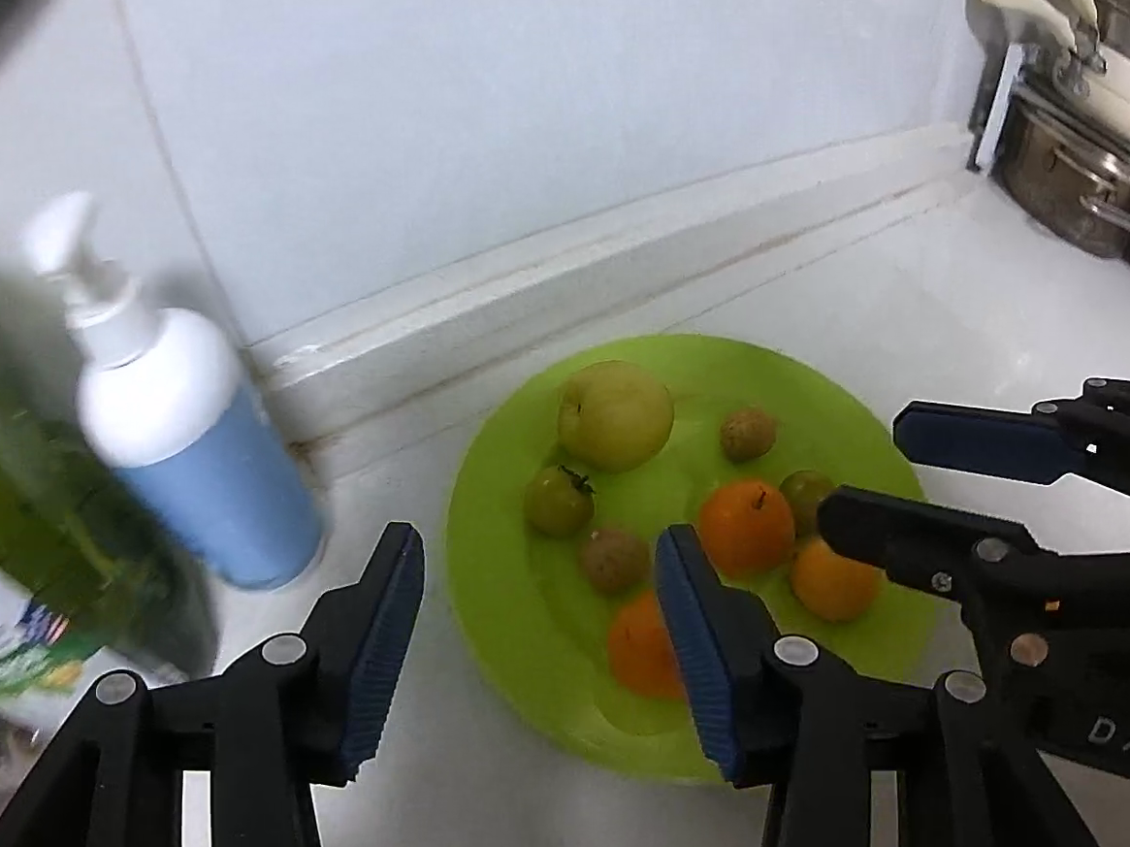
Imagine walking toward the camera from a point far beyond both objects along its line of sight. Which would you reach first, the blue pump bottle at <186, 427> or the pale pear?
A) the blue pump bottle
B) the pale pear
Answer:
B
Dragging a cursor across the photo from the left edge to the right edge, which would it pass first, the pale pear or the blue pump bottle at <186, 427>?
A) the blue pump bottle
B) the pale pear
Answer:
A
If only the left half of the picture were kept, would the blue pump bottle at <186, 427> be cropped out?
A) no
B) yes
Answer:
A
